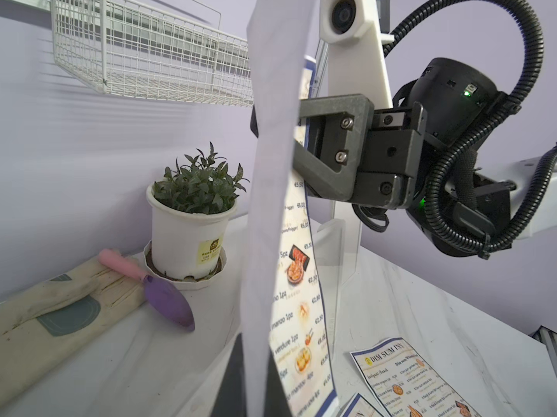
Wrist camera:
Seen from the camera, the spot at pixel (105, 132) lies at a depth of 0.406 metres.
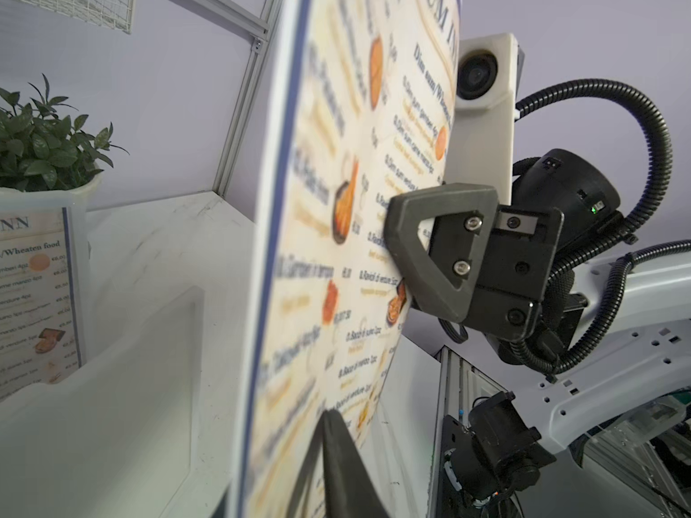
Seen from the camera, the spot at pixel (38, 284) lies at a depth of 0.212 metres.
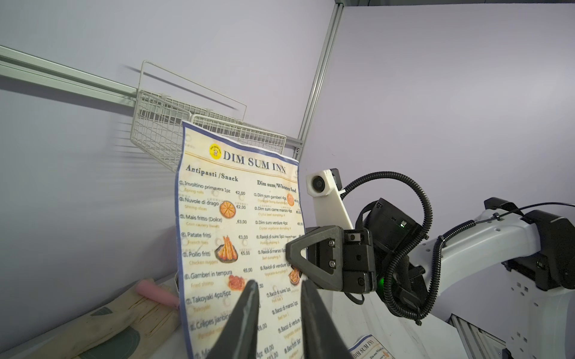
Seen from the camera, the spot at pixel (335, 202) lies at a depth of 0.270 metres.
